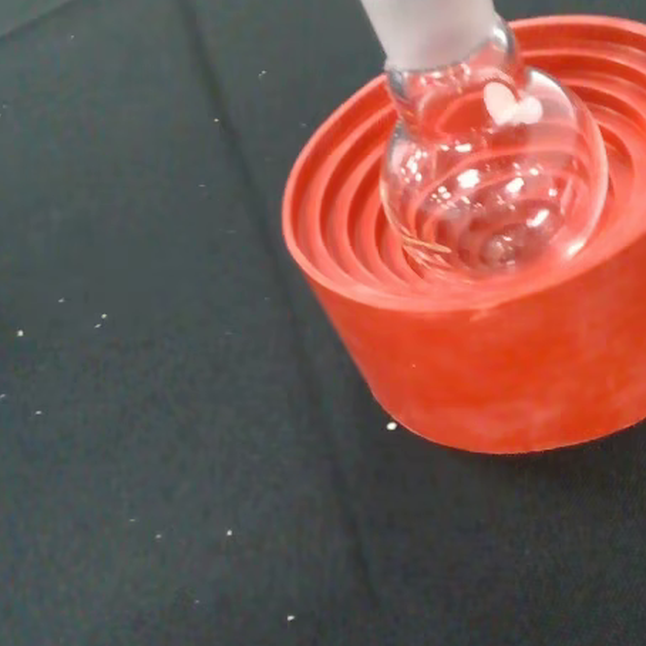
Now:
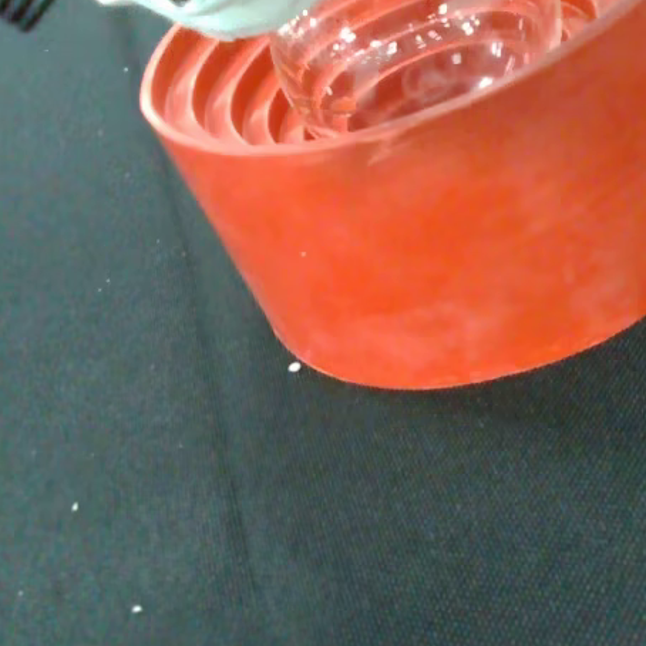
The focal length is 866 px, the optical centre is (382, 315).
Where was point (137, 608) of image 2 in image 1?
[291, 617]
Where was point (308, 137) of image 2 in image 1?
[408, 257]
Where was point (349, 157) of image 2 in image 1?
[457, 316]
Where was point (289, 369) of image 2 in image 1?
[387, 427]
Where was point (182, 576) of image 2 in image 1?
[320, 594]
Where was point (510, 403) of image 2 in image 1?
[562, 469]
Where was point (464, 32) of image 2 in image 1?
[534, 188]
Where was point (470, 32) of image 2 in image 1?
[538, 189]
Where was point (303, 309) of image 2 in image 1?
[407, 396]
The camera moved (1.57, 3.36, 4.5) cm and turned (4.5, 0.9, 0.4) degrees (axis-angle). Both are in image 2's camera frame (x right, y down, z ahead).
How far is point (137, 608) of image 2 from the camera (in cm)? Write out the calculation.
Match in image 1: (291, 617)
Lens distortion: small
Without the rotation = (291, 617) rotated by (-4.5, -0.9, -0.4) degrees = (277, 697)
Shift in x = 277 - 137 = 140 px
Pixels from centre = 277 - 382 = -105 px
Depth = (focal length * move right - pixels from centre * move ahead) / shift = (866 * 1.57 - (-105) * 4.5) / 140 = (1359.62 - (-472.5)) / 140 = 1832.12 / 140 = 13.1 cm
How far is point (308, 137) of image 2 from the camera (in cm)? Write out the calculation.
Match in image 1: (408, 257)
Lens distortion: small
Without the rotation = (408, 257) rotated by (-4.5, -0.9, -0.4) degrees = (394, 325)
Shift in y = 325 - 137 = 188 px
Pixels from centre = 325 - 315 = 10 px
Depth = (focal length * move down - pixels from centre * move ahead) / shift = (866 * 3.36 - 10 * 4.5) / 188 = (2909.76 - 45) / 188 = 2864.76 / 188 = 15.2 cm
